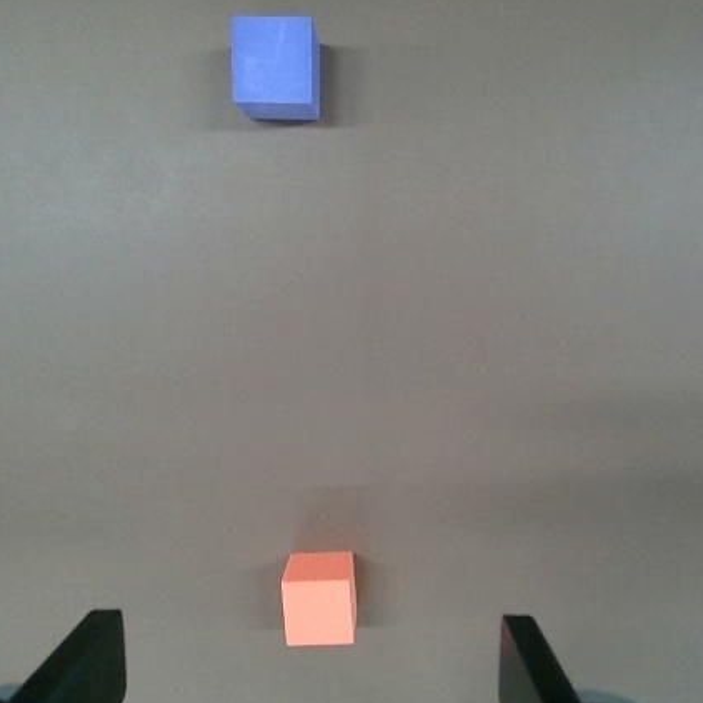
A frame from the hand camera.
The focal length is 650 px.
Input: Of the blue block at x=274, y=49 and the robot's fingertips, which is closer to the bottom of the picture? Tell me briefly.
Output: The robot's fingertips are closer to the bottom edge than the blue block at x=274, y=49.
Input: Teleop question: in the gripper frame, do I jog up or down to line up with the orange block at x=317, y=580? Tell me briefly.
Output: Move the gripper down.
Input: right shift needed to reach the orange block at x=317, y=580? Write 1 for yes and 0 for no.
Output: 0
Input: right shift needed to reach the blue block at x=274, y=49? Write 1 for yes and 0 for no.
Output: 0
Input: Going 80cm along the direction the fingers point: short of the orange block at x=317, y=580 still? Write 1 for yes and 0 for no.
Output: 0
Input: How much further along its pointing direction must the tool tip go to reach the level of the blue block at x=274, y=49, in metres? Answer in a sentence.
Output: Along the gripper's pointing direction, the blue block at x=274, y=49 lies ahead of the fingertips by 0.347m.
